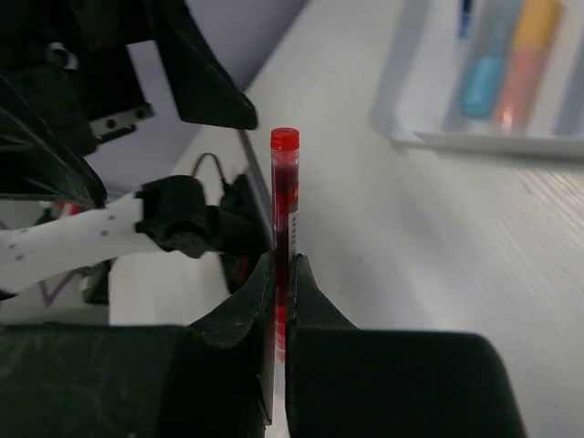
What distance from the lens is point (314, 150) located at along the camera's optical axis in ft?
1.518

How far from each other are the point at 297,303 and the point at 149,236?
1.169ft

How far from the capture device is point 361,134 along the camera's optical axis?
40.7cm

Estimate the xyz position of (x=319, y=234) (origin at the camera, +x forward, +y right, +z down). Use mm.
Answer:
(420, 23, 22)

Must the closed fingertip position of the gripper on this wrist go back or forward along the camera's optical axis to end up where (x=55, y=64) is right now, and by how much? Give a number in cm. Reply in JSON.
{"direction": "forward", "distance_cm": 3.4}

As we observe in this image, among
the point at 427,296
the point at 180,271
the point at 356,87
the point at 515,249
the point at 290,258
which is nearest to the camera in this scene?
the point at 290,258

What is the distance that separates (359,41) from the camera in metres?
0.445

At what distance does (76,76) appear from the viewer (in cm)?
19.9

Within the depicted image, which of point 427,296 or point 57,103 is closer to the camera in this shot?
point 57,103

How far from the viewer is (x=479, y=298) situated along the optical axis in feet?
0.906

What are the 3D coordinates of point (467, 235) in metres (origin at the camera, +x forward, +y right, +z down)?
(0.294, 0.138, 0.016)

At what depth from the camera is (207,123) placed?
0.221m

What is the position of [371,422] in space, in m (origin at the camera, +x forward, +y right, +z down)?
(0.029, 0.006, 0.017)

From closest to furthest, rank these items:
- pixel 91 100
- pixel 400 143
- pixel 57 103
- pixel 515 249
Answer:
pixel 57 103
pixel 91 100
pixel 515 249
pixel 400 143

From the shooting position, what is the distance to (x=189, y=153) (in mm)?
723

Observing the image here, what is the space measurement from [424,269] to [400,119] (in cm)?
15.7

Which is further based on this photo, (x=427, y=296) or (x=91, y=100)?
(x=427, y=296)

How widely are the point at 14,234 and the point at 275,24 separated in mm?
480

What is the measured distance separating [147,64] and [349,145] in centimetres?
37.9

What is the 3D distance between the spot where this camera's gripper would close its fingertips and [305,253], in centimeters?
28.5

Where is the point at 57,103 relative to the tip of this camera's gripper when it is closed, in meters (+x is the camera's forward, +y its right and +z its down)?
(0.039, -0.123, -0.079)

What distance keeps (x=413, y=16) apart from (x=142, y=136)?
0.514 metres

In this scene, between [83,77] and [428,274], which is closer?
[83,77]

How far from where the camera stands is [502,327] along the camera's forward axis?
0.260m

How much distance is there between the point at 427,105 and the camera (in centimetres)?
34.8

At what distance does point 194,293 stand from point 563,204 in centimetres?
52.4

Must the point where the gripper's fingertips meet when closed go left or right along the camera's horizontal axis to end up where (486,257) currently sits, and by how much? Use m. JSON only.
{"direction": "right", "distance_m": 0.152}
